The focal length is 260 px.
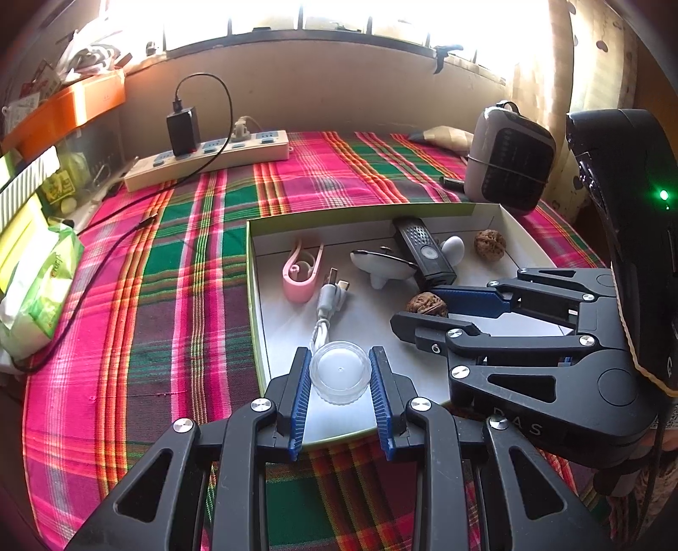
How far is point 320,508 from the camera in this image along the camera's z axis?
92 mm

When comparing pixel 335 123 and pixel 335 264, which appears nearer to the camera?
pixel 335 264

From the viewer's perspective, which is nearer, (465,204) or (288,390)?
(288,390)

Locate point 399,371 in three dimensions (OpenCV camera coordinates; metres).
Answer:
(0.035, 0.048, 0.142)

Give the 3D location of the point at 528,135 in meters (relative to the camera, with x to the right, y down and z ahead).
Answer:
(0.213, -0.171, 0.198)

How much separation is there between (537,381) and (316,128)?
555 millimetres

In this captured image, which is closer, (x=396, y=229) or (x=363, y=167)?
(x=396, y=229)

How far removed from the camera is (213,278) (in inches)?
6.98

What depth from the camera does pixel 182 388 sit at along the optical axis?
12.4 centimetres

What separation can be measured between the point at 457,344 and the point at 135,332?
19.9 centimetres

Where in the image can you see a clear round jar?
(340, 373)

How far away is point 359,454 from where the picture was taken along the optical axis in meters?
0.112

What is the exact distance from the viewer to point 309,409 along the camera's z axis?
4.91 inches

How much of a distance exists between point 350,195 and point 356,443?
0.760 feet

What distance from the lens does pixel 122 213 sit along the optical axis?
0.773 feet

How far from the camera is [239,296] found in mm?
169

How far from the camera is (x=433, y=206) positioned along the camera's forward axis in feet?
0.661

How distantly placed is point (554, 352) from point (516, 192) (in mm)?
269
